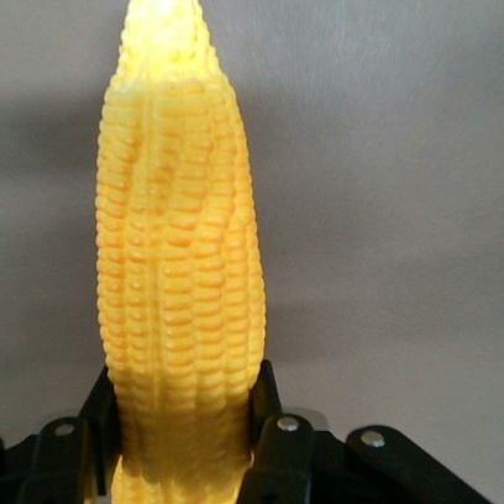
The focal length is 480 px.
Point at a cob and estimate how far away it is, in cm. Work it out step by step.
Position in the image: (180, 284)
Edge pixels: (97, 236), (256, 228)
Apparent size = √((256 - 97)² + (236 - 228)²) = 159 px
Actual size ≈ 4.4 cm
Distance from the camera = focal length · actual size / apparent size = 480 · 4.4 / 159 = 13.3 cm
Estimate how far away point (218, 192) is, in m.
0.126
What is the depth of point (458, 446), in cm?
20.1
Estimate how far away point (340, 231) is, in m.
0.175
